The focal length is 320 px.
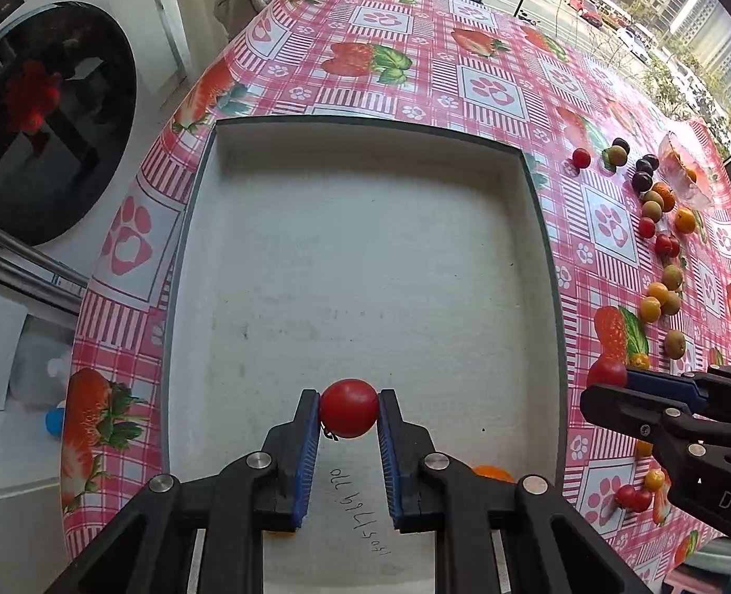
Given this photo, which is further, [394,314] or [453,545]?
[394,314]

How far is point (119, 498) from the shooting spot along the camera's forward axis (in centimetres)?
12.5

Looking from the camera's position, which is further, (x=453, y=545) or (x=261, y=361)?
(x=261, y=361)

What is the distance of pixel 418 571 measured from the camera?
5.55 inches

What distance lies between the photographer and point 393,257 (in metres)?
0.19

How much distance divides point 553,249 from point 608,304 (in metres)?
0.07

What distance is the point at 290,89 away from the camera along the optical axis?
23.3 centimetres

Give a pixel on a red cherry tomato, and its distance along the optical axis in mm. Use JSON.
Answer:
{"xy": [348, 415], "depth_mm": 109}

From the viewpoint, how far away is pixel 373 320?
0.592 ft

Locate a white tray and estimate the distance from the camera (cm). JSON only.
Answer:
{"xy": [346, 231], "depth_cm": 19.4}

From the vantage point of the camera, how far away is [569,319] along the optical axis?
202 mm

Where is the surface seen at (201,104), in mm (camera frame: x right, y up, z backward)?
(-118, 144, -185)

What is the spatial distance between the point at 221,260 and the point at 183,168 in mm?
75

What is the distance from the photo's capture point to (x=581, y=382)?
191mm

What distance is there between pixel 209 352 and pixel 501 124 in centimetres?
30.0

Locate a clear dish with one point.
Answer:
(681, 167)

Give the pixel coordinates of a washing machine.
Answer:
(36, 115)

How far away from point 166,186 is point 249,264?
8.1 centimetres

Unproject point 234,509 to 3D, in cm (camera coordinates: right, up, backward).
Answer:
(-2.9, -4.7, -5.6)

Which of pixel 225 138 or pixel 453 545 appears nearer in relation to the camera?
pixel 453 545

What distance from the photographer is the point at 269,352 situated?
168 mm
